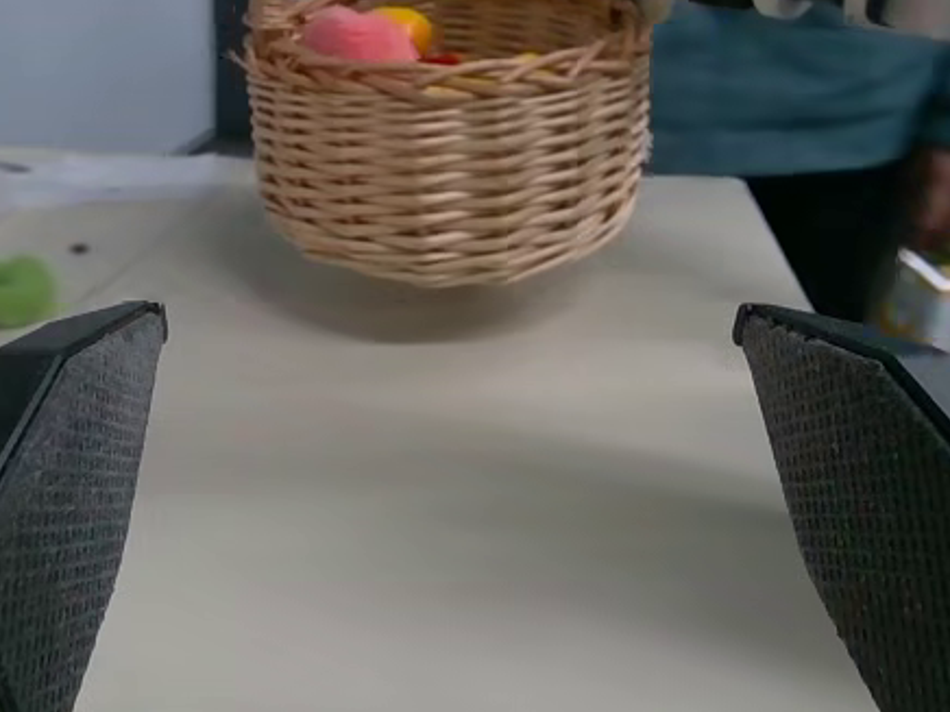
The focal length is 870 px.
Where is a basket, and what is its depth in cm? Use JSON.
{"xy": [484, 170], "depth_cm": 36.6}
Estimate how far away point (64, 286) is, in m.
0.490
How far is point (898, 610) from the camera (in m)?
0.073
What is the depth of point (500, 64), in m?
0.353
